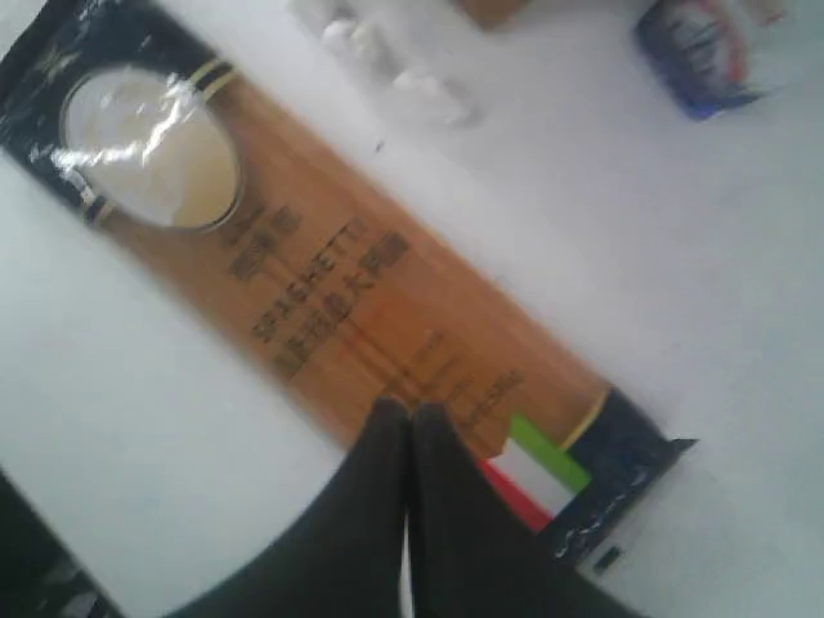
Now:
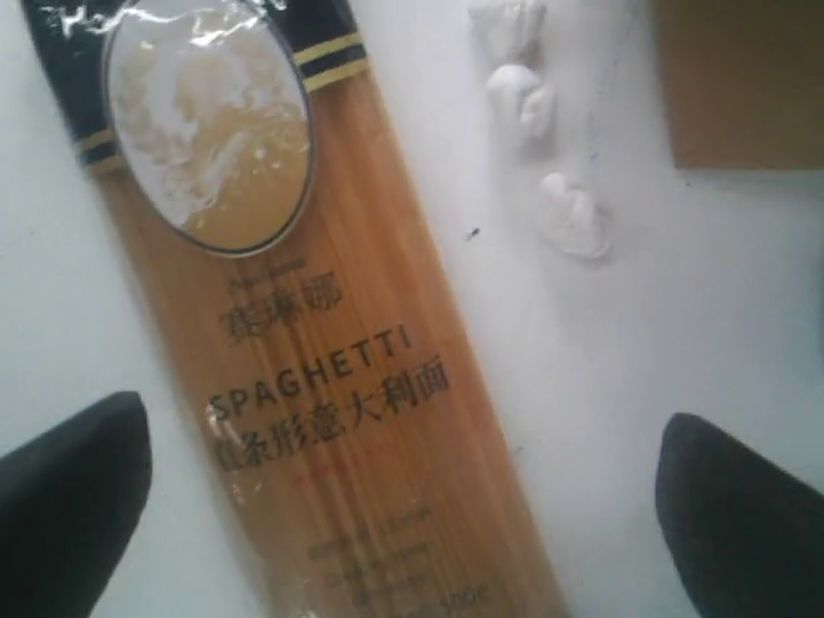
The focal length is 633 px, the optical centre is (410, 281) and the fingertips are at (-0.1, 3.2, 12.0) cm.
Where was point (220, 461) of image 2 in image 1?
[285, 372]
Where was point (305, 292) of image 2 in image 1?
[275, 226]
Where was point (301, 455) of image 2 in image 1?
[332, 337]
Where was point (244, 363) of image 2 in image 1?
[260, 294]
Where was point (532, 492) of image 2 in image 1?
[526, 304]
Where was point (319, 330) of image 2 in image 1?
[298, 246]
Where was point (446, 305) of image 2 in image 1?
[383, 197]
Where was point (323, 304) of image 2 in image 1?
[292, 228]
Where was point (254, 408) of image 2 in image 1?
[283, 321]
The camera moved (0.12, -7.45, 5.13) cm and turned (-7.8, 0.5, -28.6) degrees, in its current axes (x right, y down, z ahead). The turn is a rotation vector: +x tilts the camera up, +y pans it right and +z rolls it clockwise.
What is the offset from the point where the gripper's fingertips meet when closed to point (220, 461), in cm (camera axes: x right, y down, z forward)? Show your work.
Same point in image 1: (285, 372)
Lens distortion: small
Corrected for the turn = (285, 372) rotated by (7.8, -0.5, 28.6) degrees = (273, 217)
Disparity in y = 217 - 461 = -244 px
Pixels from centre = 217 - 281 = -64 px
Depth = (focal length * move down - pixels from centre * move ahead) / disparity = (633 * (-7.45) - (-64) * 5.13) / (-244) = (-4715.85 - (-328.32)) / (-244) = -4387.53 / (-244) = 18.0 cm
Right of the camera = (x - centre x) * depth / focal length = (220 - 410) * 18.0 / 633 = -5.4 cm
Down from the camera = (y - centre y) * depth / focal length = (461 - 281) * 18.0 / 633 = 5.1 cm
Offset = (right, down, depth) - fingertips = (-5.4, 5.1, 18.0) - (-0.1, 3.2, 12.0) = (-5.3, 1.9, 6.0) cm
Between the fingers? no
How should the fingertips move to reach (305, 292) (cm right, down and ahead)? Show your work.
Same point in image 1: (275, 226)
Lens distortion: small
Corrected for the turn = (275, 226) rotated by (7.8, -0.5, 28.6) degrees = (331, 79)
Disparity in y = 79 - 292 = -213 px
Pixels from centre = 79 - 281 = -202 px
Depth = (focal length * move down - pixels from centre * move ahead) / disparity = (633 * (-7.45) - (-202) * 5.13) / (-213) = (-4715.85 - (-1036.26)) / (-213) = -3679.59 / (-213) = 17.3 cm
Right of the camera = (x - centre x) * depth / focal length = (305 - 410) * 17.3 / 633 = -2.9 cm
Down from the camera = (y - centre y) * depth / focal length = (292 - 281) * 17.3 / 633 = 0.3 cm
Offset = (right, down, depth) - fingertips = (-2.9, 0.3, 17.3) - (-0.1, 3.2, 12.0) = (-2.8, -2.9, 5.3) cm
Between the fingers? no
